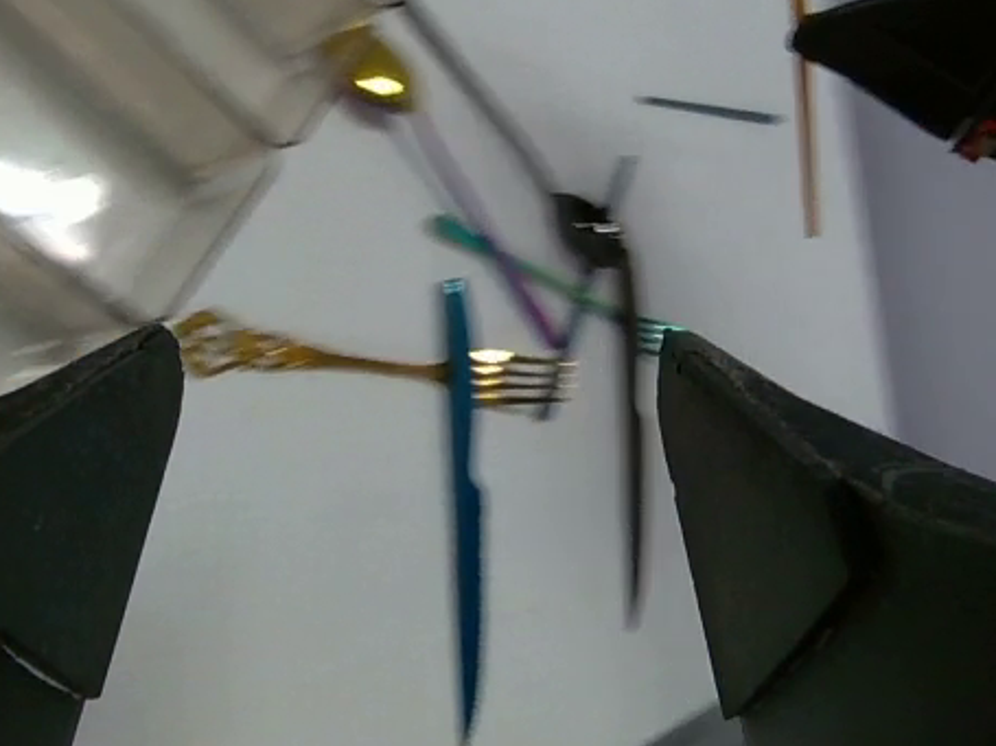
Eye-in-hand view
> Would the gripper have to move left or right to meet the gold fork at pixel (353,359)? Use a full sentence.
To line up with the gold fork at pixel (353,359), the gripper must shift left.
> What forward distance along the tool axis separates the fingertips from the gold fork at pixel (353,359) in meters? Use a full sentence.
Along the tool axis, the gold fork at pixel (353,359) sits beyond the tool tip by 0.123 m.
